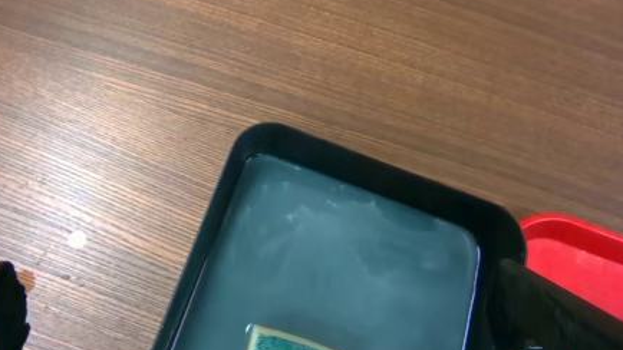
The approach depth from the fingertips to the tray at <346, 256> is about 16.2 cm.
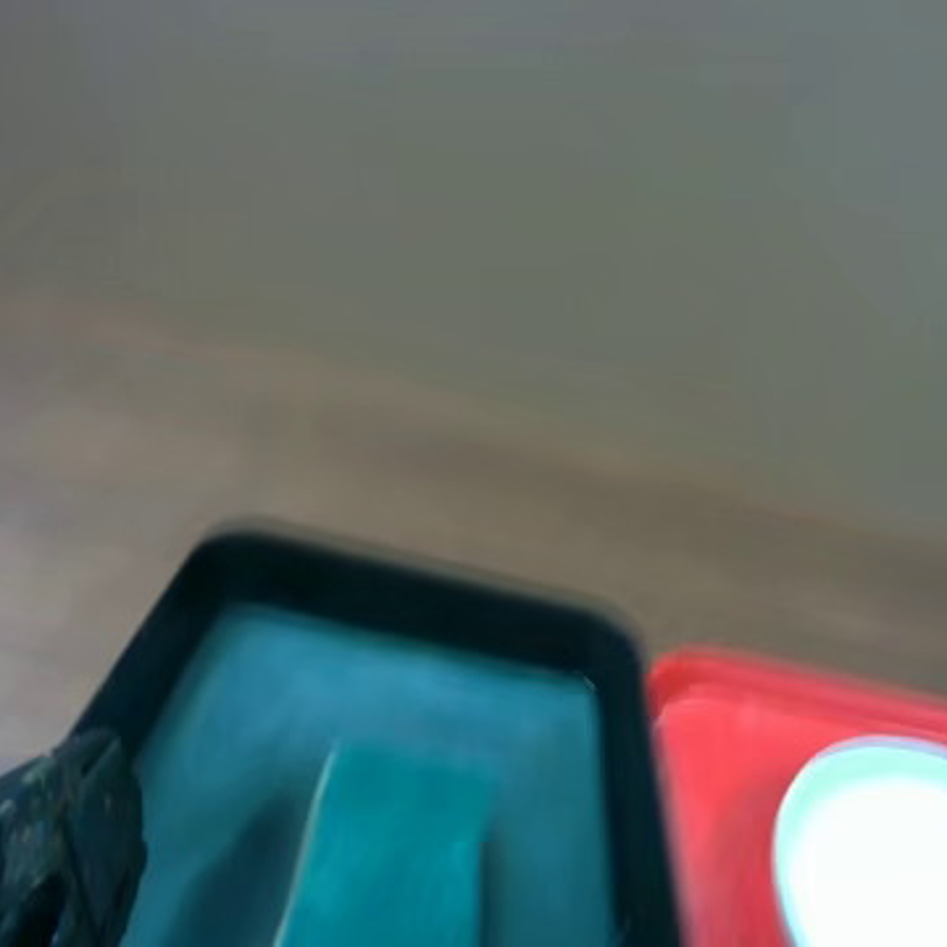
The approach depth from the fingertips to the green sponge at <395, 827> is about 11.4 cm.
